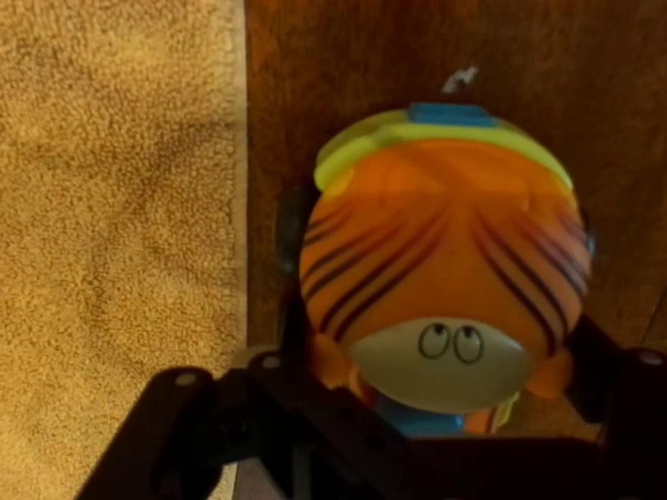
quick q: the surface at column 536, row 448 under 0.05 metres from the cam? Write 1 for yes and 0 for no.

0

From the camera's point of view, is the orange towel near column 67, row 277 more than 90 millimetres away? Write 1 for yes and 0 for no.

1

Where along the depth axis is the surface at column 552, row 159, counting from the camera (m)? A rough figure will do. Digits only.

0.13

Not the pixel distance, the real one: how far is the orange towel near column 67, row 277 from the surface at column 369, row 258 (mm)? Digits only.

124

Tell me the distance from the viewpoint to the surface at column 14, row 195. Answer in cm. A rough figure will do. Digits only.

17

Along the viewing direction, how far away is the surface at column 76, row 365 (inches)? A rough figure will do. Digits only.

8

